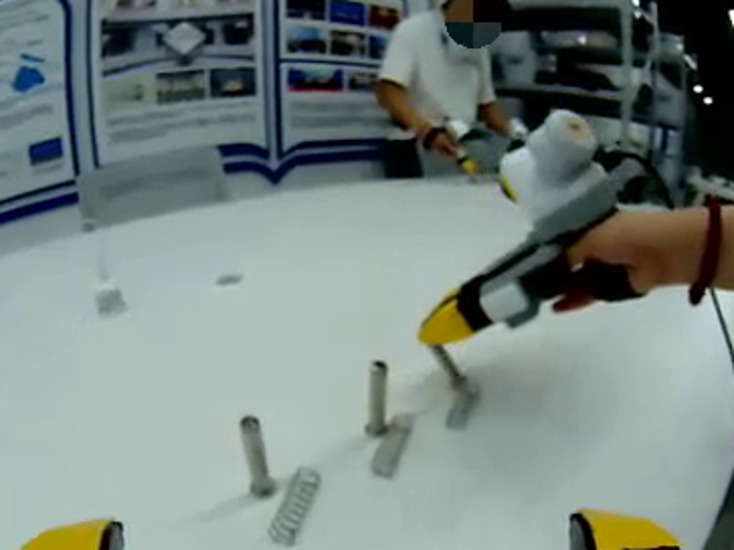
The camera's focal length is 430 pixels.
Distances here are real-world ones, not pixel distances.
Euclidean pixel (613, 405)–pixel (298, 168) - 240 centimeters
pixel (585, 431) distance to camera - 29 centimeters
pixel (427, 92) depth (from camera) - 153 centimeters
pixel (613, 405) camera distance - 32 centimeters
